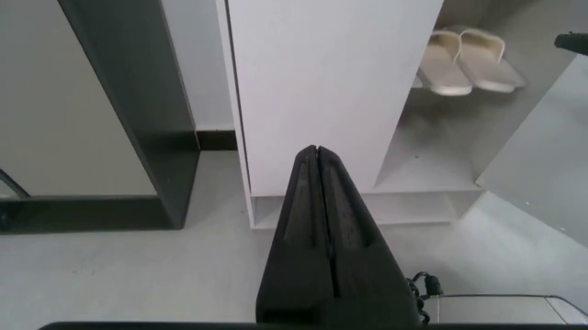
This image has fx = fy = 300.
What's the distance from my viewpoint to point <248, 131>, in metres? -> 0.452 metres.
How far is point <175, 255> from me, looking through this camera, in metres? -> 0.622 metres.
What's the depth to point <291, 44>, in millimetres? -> 345 millimetres.
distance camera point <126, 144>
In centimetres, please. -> 46.1 centimetres.
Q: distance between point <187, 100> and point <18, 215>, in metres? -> 0.432 metres.
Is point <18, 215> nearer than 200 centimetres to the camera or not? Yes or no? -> Yes.
